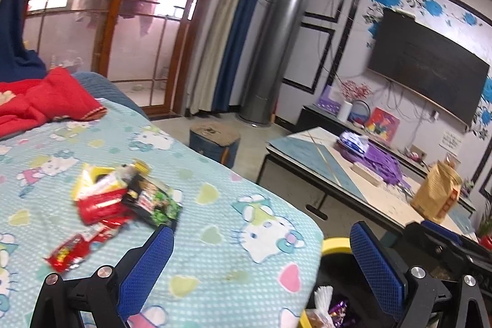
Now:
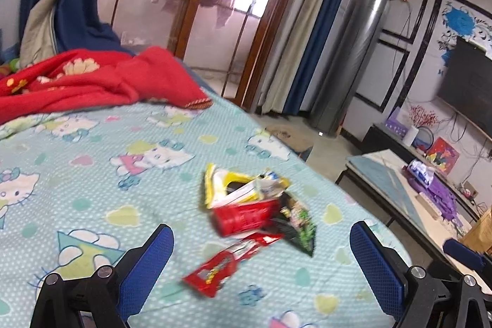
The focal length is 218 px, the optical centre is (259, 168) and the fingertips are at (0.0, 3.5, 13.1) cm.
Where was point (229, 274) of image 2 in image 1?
[81, 255]
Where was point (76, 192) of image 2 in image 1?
out of view
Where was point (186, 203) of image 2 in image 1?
[64, 200]
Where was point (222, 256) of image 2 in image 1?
[73, 239]
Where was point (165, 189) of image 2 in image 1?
[51, 191]
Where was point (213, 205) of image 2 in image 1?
[78, 197]
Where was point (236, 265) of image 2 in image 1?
[88, 247]
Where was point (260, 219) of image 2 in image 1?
[115, 205]
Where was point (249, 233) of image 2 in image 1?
[106, 218]
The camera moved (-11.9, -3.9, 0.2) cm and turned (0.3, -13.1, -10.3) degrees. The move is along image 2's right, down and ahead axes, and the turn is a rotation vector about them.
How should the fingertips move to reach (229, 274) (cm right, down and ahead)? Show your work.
Match in image 1: (81, 255)
Lens distortion: too large to triangulate
Depth ≈ 17.4 cm
Right of the camera ≈ -2.6 cm
Down from the camera ≈ 9.3 cm
From the fingertips = (right, down, depth) - fingertips = (-2.6, 9.3, 17.4) - (0.0, 3.5, 13.1) = (-2.6, 5.8, 4.3) cm
Between the fingers? no
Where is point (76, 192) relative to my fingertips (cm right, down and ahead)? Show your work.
Match in image 1: out of view, so can't triangulate
Depth ≈ 18.4 cm
Right of the camera ≈ -21.1 cm
Down from the camera ≈ 2.8 cm
From the fingertips = (right, down, depth) - fingertips = (-21.1, 2.8, 18.4) - (0.0, 3.5, 13.1) = (-21.1, -0.7, 5.3) cm
Between the fingers? no
